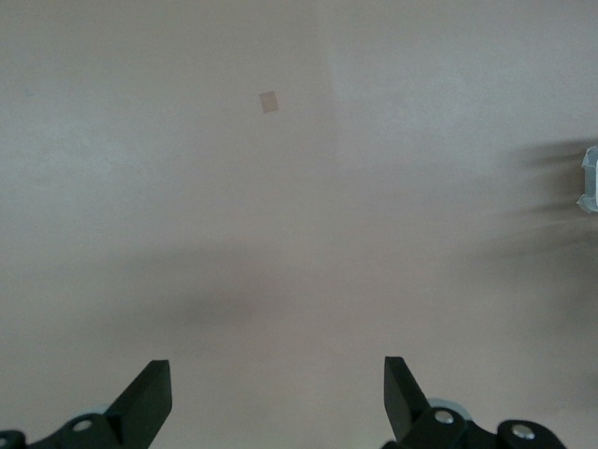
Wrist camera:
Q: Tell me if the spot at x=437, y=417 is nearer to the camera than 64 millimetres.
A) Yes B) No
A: B)
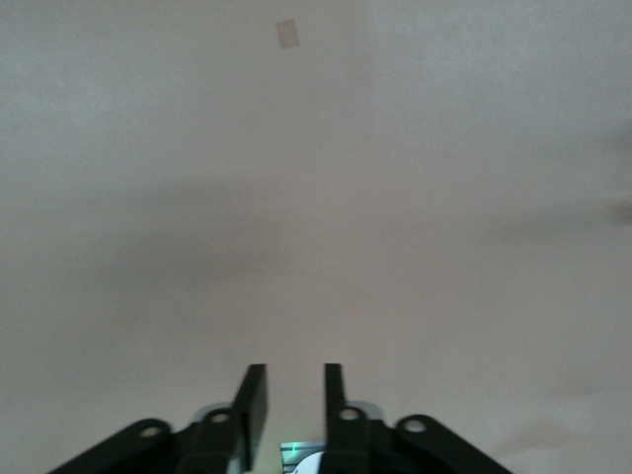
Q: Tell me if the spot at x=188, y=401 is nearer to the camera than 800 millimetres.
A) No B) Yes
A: B)
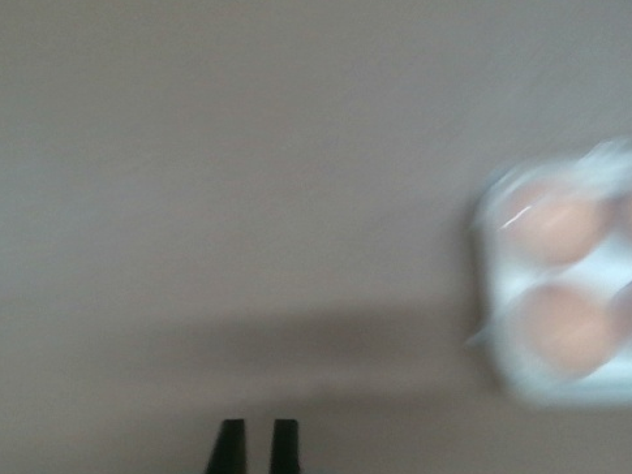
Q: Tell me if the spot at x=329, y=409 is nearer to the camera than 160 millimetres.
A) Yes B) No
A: B)
